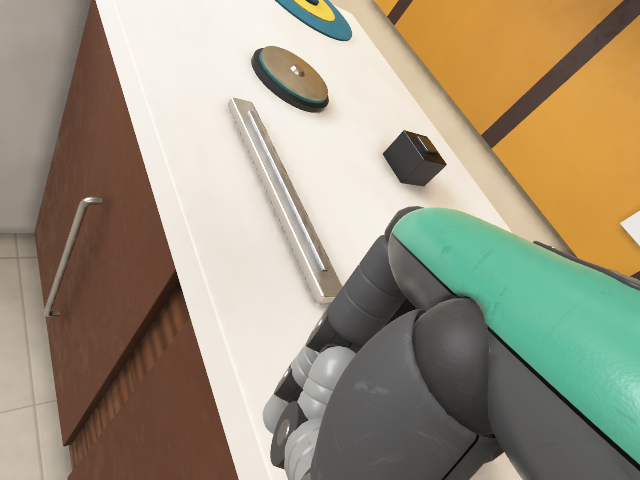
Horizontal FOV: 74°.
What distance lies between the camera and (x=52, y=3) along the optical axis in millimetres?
750

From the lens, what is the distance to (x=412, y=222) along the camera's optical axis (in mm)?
143

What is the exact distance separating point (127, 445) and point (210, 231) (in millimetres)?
426

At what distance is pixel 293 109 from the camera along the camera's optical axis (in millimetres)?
570

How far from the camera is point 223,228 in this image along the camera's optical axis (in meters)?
0.37

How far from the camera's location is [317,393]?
0.15 meters

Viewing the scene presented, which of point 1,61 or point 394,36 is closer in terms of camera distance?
point 1,61

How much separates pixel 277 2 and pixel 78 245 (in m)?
0.58

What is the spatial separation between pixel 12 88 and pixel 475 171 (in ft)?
3.69

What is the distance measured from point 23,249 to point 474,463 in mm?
1349

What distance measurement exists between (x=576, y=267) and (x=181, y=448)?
0.49 meters

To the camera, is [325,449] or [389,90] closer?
[325,449]

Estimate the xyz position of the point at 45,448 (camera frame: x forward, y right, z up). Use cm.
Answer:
(92.5, -59.5, -45.2)

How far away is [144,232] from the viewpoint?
553mm

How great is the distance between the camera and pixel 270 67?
564mm

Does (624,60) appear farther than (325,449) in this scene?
Yes

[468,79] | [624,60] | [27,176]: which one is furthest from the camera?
[468,79]

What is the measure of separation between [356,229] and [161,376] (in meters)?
0.29

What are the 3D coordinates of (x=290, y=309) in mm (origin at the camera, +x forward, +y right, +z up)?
(354, -24, -58)

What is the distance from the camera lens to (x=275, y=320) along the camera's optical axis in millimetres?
338

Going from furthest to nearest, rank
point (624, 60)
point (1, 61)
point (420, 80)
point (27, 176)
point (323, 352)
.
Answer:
point (420, 80) → point (27, 176) → point (624, 60) → point (1, 61) → point (323, 352)

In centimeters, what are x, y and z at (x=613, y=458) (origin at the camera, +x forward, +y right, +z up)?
(6.1, 4.2, -3.1)

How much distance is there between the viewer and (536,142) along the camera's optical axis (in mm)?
1034
